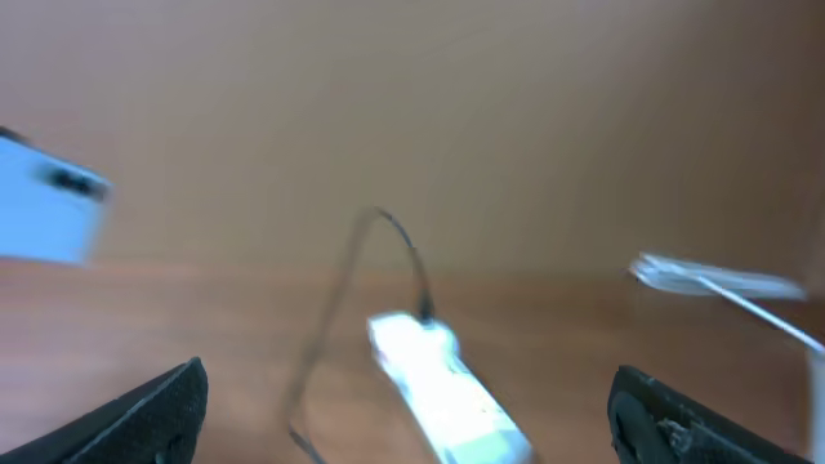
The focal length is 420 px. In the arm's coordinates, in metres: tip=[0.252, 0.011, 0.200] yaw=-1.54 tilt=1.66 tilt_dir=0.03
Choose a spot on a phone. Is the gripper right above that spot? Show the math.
Phone: at (47, 212)
Going straight down, the gripper lands: below the image
Gap right in the image ≈ -0.240 m
Gap up in the image ≈ 0.184 m
Image right, in the arm's axes = (cos(yaw), sin(yaw)) = (cos(-1.54), sin(-1.54)) = (0.031, -1.000)
Image up, in the arm's axes = (-sin(yaw), cos(yaw)) = (1.000, 0.031)
Move = gap right · image right + gap up · image up = -0.240 · (0.031, -1.000) + 0.184 · (1.000, 0.031) = (0.177, 0.246) m
Goal = tip + move = (0.252, 0.011) + (0.177, 0.246) = (0.429, 0.257) m
Length of the move = √(0.177² + 0.246²) = 0.303 m
Lined up (within 0.02 m)? 0.303 ≥ 0.02, so no
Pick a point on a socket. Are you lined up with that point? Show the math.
Socket: at (438, 386)
Going straight down, the gripper lands: below the image
Gap right in the image ≈ 0.027 m
Gap up in the image ≈ 0.226 m
Image right, in the arm's axes = (cos(yaw), sin(yaw)) = (cos(-1.54), sin(-1.54)) = (0.031, -1.000)
Image up, in the arm's axes = (-sin(yaw), cos(yaw)) = (1.000, 0.031)
Move = gap right · image right + gap up · image up = 0.027 · (0.031, -1.000) + 0.226 · (1.000, 0.031) = (0.227, -0.020) m
Goal = tip + move = (0.252, 0.011) + (0.227, -0.020) = (0.479, -0.009) m
Length of the move = √(0.227² + (-0.020)²) = 0.228 m
Lined up (within 0.02 m)? 0.228 ≥ 0.02, so no
